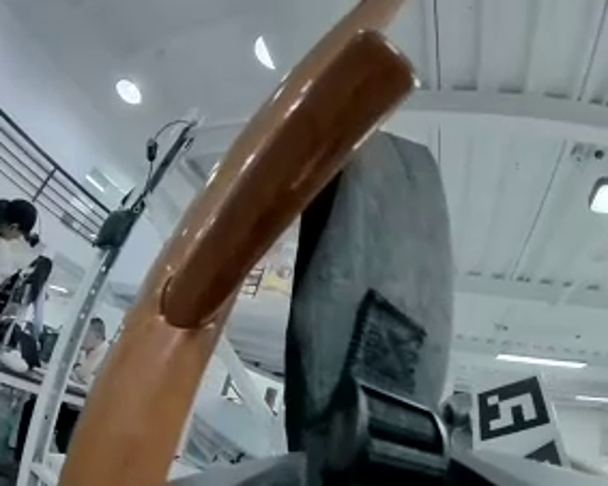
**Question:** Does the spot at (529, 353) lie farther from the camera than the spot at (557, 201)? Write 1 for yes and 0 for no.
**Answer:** 1

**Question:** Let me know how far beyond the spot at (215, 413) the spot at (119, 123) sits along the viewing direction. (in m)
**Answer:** Estimated 1.86 m.

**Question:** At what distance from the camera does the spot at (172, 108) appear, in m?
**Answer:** The camera is 2.44 m from the spot at (172, 108).

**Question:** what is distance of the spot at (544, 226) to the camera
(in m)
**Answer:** The camera is 2.08 m from the spot at (544, 226).

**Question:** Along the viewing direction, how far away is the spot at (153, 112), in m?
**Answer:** Roughly 2.57 m.

